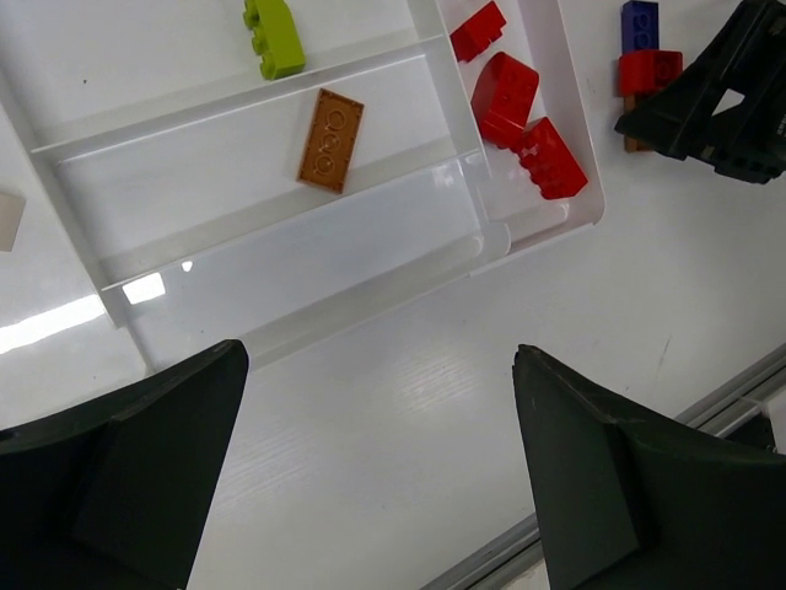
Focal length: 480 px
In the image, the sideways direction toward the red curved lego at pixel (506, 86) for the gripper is right.
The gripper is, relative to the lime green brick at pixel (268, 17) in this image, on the right.
